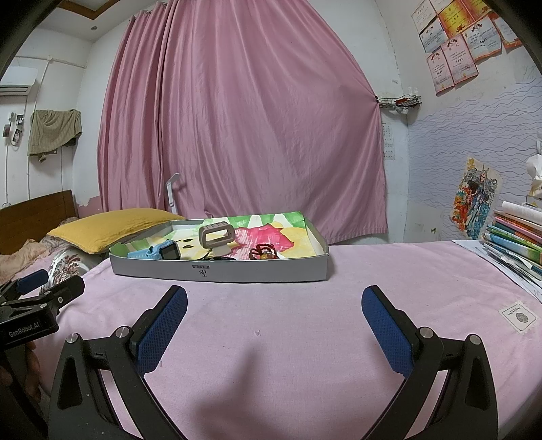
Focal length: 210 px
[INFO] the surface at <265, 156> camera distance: 1.31 meters
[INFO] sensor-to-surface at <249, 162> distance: 1.34 meters
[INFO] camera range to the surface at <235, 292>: 0.24 meters
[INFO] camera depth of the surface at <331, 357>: 0.14 meters
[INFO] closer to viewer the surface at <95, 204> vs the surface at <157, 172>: The surface at <157, 172>
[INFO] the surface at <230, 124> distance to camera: 1.28 meters
